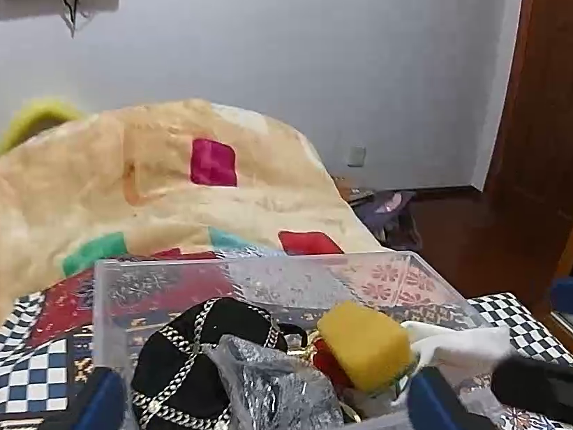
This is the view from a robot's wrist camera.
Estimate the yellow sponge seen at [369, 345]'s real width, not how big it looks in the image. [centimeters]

~3.8 centimeters

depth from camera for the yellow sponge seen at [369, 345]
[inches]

~8.9 inches

